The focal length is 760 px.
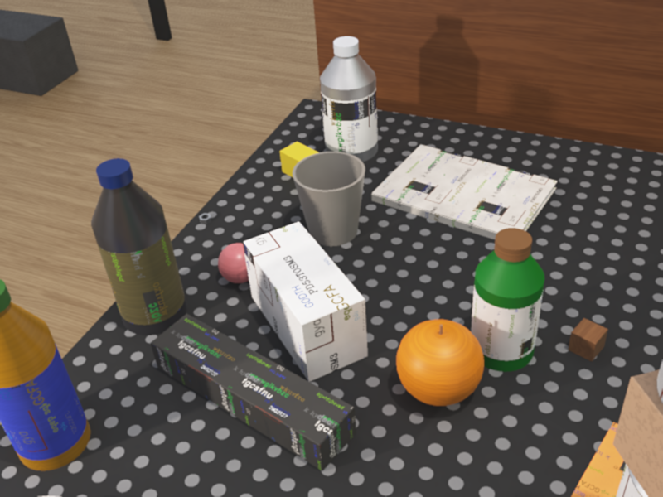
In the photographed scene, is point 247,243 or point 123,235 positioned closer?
point 123,235

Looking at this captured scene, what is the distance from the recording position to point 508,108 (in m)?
1.098

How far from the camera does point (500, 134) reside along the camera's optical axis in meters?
1.020

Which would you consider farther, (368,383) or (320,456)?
(368,383)

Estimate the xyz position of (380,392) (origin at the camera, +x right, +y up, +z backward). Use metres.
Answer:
(0.045, -0.130, -0.690)

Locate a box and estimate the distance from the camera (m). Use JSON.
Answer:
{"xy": [256, 390], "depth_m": 0.654}

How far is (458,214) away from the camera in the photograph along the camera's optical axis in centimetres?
87.0

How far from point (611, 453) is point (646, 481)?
0.528 ft

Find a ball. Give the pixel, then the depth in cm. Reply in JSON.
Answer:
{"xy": [234, 263], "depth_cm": 79.0}

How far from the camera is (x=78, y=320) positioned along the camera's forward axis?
1.998 meters

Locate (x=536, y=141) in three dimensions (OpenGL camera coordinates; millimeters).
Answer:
(269, 141, -1001)

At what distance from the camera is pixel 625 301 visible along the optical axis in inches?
29.90

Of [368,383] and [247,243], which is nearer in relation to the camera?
[368,383]

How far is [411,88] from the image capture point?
1.143 metres

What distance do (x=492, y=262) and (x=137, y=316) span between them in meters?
0.346

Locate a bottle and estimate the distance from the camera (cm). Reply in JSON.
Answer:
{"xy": [349, 102], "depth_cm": 93.2}

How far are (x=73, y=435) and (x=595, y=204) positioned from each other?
614 mm

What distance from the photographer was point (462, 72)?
1093mm

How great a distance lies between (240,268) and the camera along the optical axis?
79.1 centimetres
